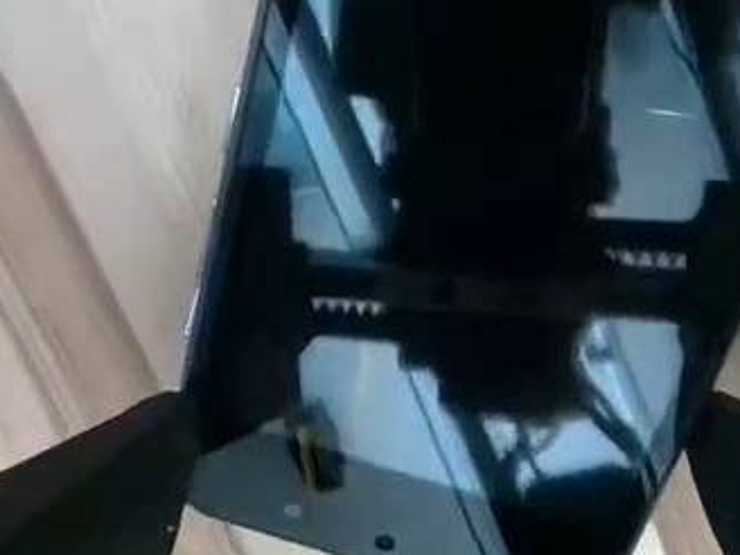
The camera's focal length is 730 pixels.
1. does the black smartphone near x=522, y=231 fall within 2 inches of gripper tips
yes
